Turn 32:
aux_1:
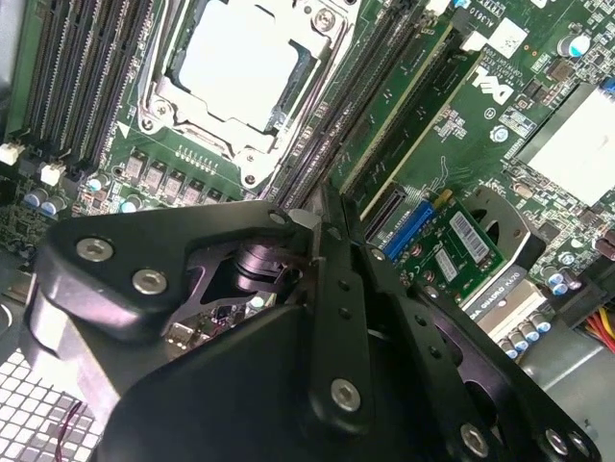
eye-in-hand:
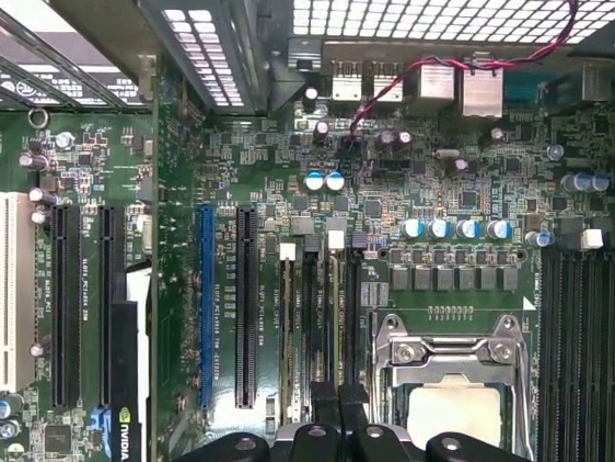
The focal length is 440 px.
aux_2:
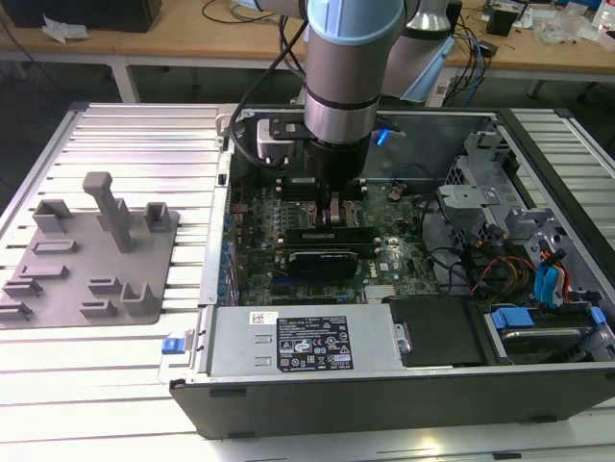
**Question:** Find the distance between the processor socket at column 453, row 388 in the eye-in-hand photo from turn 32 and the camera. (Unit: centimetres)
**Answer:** 20 centimetres.

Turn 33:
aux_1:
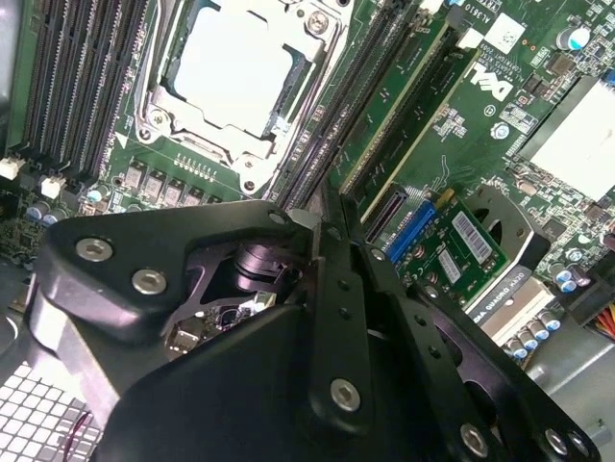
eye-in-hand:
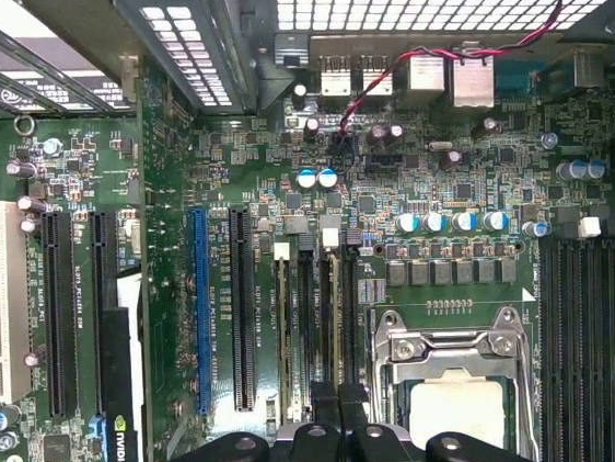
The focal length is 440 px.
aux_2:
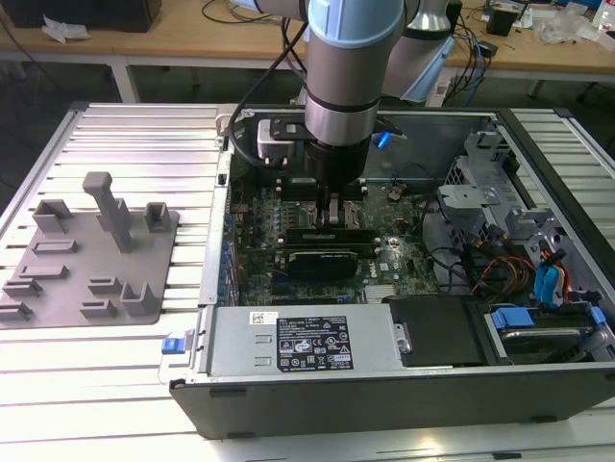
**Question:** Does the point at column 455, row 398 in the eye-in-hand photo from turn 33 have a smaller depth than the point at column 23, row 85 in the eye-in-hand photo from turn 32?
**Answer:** No.

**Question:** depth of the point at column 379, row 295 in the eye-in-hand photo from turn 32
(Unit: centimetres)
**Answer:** 20 centimetres.

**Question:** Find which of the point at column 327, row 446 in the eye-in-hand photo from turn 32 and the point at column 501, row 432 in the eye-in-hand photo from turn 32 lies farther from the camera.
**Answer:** The point at column 501, row 432 in the eye-in-hand photo from turn 32.

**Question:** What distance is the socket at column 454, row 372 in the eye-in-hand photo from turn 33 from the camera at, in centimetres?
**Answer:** 20 centimetres.

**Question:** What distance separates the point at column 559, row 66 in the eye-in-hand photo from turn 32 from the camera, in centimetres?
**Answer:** 18 centimetres.

